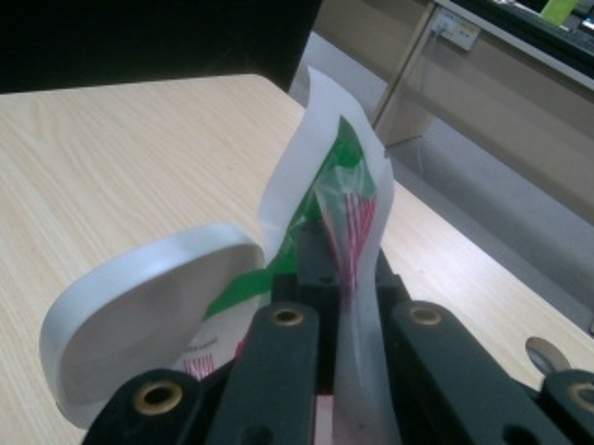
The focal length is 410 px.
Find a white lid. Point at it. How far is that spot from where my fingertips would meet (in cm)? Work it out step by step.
Where the fingertips would meet: at (324, 246), depth ≈ 11.2 cm
White lid: at (125, 317), depth ≈ 11.0 cm
Ahead = object depth - fingertip depth = 11.0 - 11.2 = -0.2 cm
Right of the fingertips ≈ -5.5 cm
Down from the fingertips ≈ 2.0 cm
Total distance = sqrt(ahead^2 + right^2 + down^2) = sqrt((-0.2)^2 + (-5.5)^2 + 2.0^2) = 5.9 cm
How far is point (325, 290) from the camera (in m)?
0.078
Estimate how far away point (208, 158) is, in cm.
45.1
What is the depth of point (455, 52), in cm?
155.0
